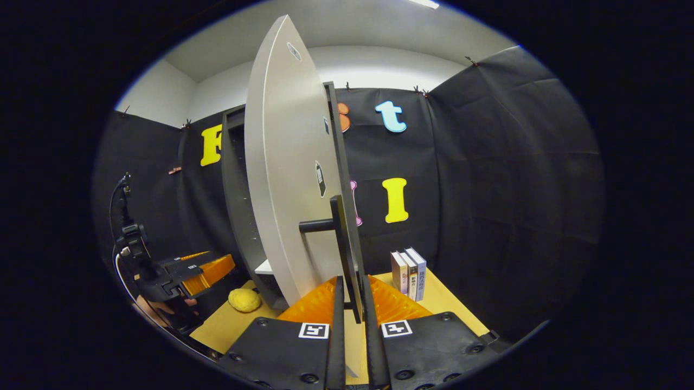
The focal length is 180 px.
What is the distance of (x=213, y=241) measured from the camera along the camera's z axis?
0.80 metres

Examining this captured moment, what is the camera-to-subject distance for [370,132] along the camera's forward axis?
952 millimetres

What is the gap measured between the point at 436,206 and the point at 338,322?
43.42 inches

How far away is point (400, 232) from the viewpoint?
3.381ft

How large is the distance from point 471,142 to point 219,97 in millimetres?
1649

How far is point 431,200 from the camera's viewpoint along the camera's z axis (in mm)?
1007

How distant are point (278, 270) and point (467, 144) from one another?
975mm

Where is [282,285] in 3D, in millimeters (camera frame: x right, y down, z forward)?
(-49, 73, 109)

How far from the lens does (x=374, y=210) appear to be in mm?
1009

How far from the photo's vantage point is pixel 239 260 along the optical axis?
2.860ft

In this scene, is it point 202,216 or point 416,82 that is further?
point 416,82

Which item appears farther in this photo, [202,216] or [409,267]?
[202,216]

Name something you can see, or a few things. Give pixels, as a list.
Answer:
- cabinet door [282,179]

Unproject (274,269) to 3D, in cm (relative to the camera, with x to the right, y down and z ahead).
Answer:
(-5.3, 5.8, 10.9)

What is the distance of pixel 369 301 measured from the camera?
0.09m

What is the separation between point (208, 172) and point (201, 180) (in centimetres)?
7.6

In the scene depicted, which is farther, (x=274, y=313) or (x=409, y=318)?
(x=274, y=313)

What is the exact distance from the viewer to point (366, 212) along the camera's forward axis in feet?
3.31
